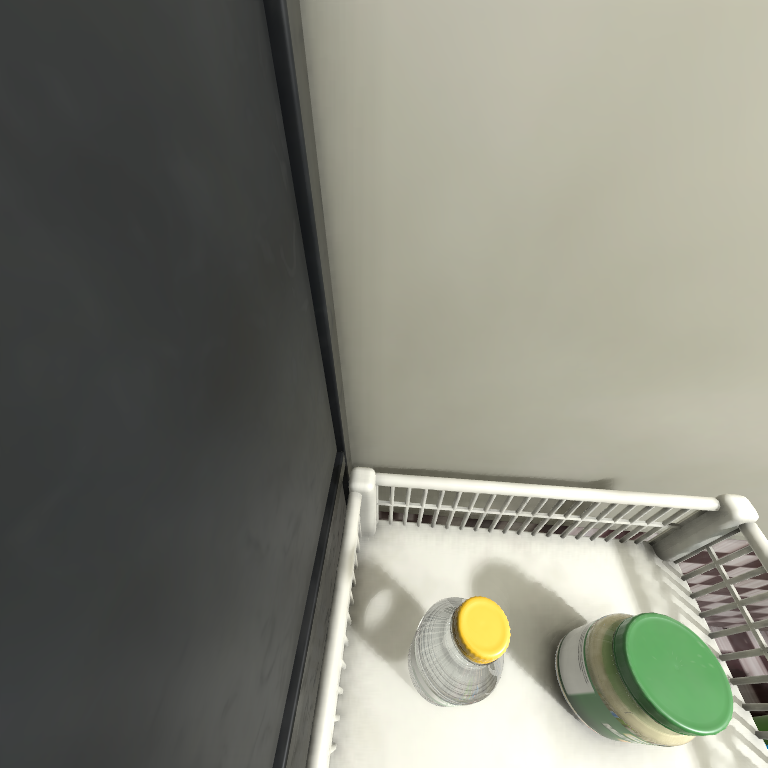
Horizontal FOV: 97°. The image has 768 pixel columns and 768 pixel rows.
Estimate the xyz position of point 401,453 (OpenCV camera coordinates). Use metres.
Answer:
(0.024, 0.095, 0.464)

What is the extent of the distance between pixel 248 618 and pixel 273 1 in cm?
29.8

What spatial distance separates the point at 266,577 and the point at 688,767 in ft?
1.388

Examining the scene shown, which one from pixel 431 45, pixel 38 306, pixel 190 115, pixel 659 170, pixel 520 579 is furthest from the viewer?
pixel 520 579

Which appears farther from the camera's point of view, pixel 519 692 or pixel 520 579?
pixel 520 579

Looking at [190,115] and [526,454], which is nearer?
[190,115]

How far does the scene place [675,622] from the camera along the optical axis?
271 millimetres

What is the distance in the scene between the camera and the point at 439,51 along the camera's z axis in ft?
0.598

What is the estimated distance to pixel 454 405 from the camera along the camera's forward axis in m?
0.385

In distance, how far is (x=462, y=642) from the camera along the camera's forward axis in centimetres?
19.3

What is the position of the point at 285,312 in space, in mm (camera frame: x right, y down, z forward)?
(-60, -43, 207)

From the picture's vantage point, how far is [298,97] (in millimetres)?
179

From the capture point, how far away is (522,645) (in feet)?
1.194

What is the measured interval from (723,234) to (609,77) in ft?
0.457

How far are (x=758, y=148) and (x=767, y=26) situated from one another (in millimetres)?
60

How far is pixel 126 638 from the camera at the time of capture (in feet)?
0.314

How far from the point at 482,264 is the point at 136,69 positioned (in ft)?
0.743

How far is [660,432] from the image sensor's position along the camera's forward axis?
15.41 inches

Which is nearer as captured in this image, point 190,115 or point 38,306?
point 38,306

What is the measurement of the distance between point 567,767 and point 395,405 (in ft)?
1.188

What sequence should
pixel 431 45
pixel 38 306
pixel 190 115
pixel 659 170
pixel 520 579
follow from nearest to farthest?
pixel 38 306 → pixel 190 115 → pixel 431 45 → pixel 659 170 → pixel 520 579

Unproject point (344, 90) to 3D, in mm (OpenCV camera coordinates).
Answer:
(-23, -170, 197)

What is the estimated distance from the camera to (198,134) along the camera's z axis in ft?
0.373
